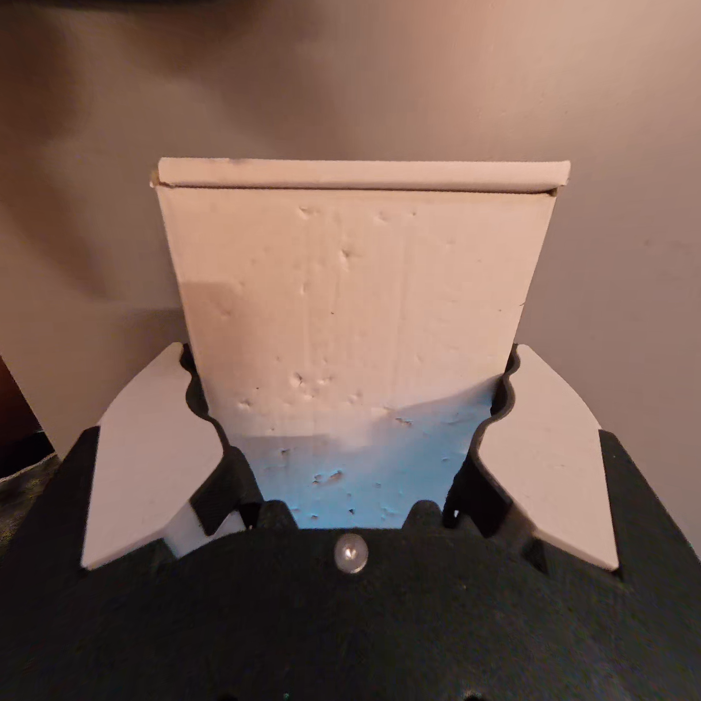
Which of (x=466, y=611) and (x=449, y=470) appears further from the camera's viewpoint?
(x=449, y=470)

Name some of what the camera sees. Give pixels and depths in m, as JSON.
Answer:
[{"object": "box", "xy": [352, 284], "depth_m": 0.087}]

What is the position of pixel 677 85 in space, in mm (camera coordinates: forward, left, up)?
(109, -121, 98)

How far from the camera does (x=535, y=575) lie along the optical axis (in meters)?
0.048

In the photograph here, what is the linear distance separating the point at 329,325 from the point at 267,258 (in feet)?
0.087

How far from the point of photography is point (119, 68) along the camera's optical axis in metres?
0.106

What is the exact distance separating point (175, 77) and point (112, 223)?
0.063 meters

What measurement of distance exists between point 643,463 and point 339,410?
220 millimetres

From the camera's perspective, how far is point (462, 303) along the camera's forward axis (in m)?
0.091

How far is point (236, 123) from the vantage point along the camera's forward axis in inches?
4.46

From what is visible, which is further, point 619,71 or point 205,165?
point 619,71

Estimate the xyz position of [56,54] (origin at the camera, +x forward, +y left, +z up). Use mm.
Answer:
(104, 104, 105)

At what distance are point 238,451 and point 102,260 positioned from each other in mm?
122

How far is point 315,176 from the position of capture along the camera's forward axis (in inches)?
2.93

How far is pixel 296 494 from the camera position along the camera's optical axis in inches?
5.17

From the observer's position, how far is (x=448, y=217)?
0.080 metres

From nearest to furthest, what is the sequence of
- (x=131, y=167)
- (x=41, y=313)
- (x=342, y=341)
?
(x=342, y=341) → (x=131, y=167) → (x=41, y=313)

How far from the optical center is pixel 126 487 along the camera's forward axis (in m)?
0.063
